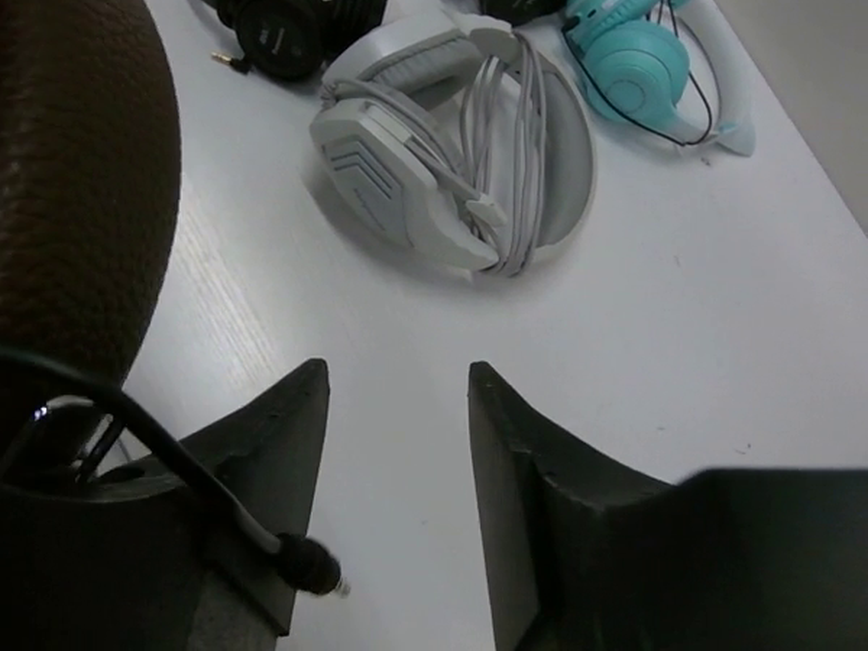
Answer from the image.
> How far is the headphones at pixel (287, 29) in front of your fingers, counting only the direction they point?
about 31.0 centimetres
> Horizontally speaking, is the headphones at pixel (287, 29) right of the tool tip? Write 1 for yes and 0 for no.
0
